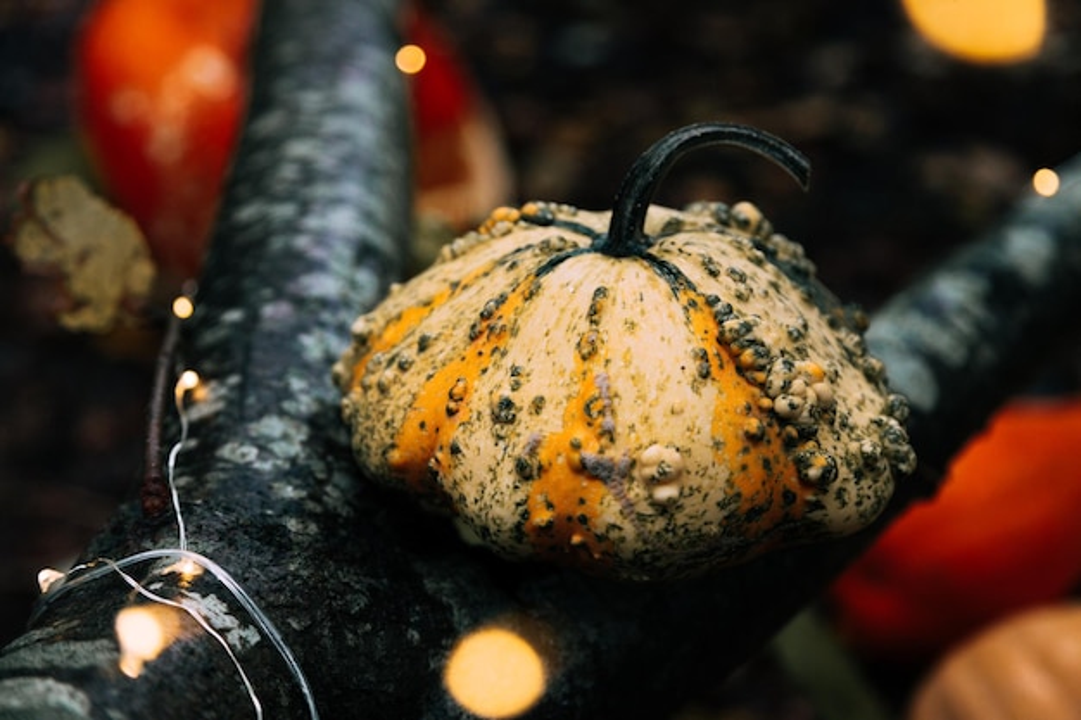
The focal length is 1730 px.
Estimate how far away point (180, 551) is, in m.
0.368
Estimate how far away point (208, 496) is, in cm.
39.3
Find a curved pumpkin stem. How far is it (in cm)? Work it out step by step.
Location: (665, 157)
Edge pixels: (593, 246), (769, 133)
Span in pixels = sqrt((769 - 593)^2 + (246 - 133)^2) = 209 px
Actual span: about 4.6 cm
Depth = focal length * actual span / span in pixels = 1730 * 4.6 / 209 = 38.1 cm
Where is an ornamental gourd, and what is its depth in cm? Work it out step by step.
Location: (629, 382)
Edge pixels: (339, 366), (903, 403)
Span in pixels = sqrt((903 - 339)^2 + (403 - 366)^2) = 565 px
Actual span: about 12.1 cm
Depth = focal length * actual span / span in pixels = 1730 * 12.1 / 565 = 37.0 cm
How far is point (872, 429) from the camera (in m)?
0.379
